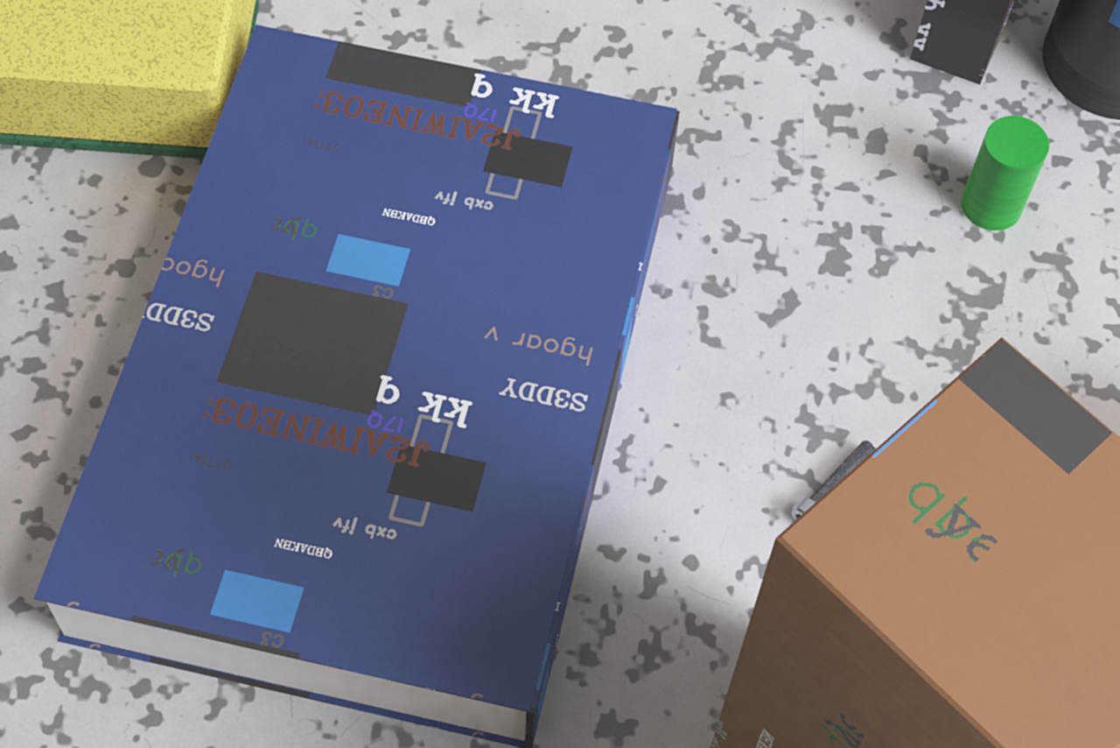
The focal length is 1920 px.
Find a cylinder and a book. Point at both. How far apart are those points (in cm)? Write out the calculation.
Cylinder: at (1004, 172), depth ≈ 61.4 cm
Book: at (372, 388), depth ≈ 56.8 cm
Gap across the image ≈ 21.0 cm
Depth gap = 61.4 − 56.8 = 4.6 cm
Total distance = √(gap across the image² + depth gap²) = √(21.0² + 4.6²) = 21.5 cm
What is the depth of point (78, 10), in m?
0.624
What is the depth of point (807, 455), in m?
0.599
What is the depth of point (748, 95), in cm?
66.6
